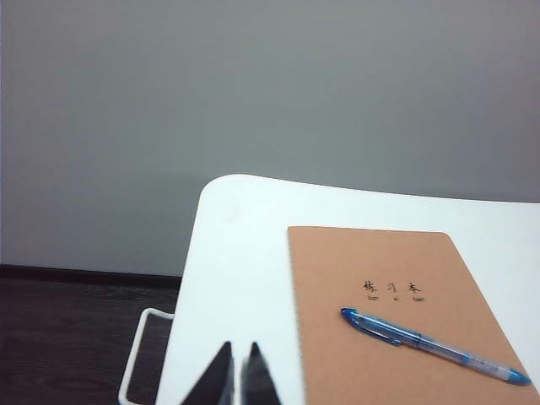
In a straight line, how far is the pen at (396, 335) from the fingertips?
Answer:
25.4 centimetres
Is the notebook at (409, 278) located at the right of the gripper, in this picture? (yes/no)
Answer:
yes
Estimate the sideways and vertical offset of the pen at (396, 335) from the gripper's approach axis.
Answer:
10.6 centimetres to the right / 16.7 centimetres down
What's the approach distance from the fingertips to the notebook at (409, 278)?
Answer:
22.7 centimetres
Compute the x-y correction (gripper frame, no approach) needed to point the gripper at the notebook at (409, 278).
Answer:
13.5 centimetres to the right / 16.5 centimetres down
